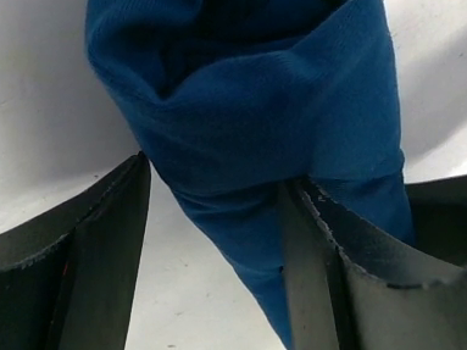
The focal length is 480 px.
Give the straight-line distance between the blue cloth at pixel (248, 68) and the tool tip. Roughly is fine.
0.05 m.

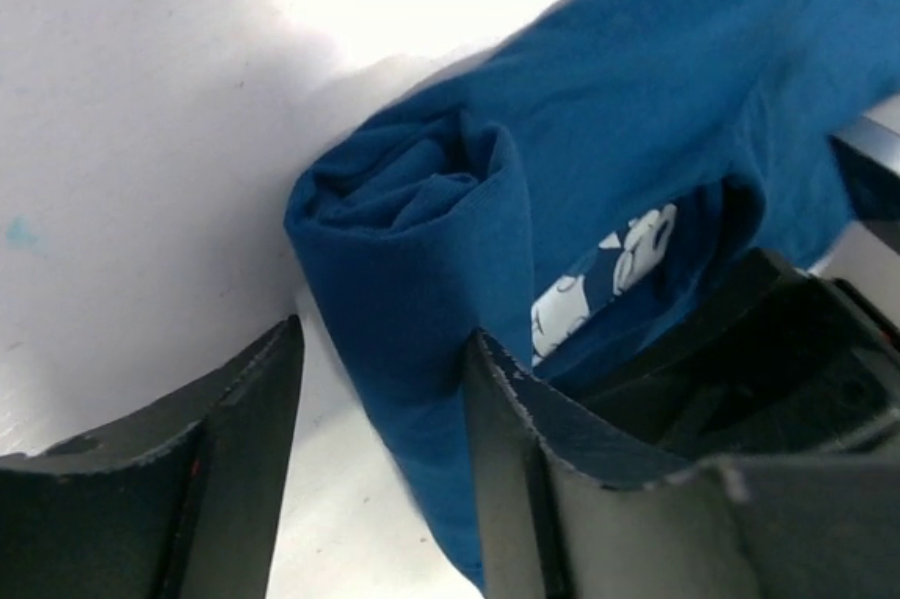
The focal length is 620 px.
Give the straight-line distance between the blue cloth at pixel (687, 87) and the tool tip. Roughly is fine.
0.12 m.

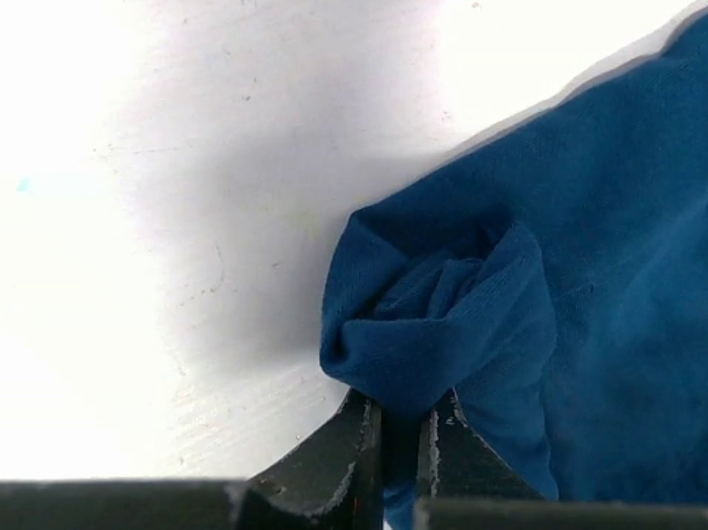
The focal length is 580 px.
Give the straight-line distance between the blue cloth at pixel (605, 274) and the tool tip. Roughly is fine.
0.07 m.

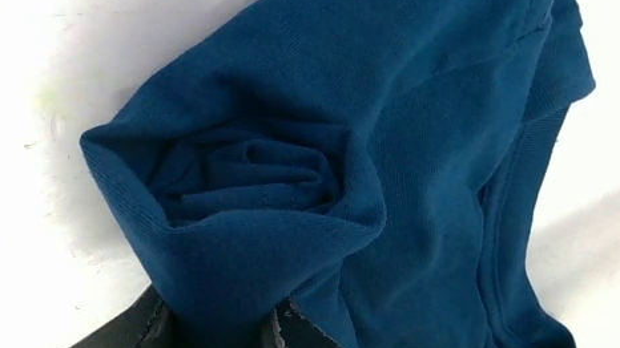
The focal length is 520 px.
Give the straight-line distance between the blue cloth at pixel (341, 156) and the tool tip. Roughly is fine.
0.05 m.

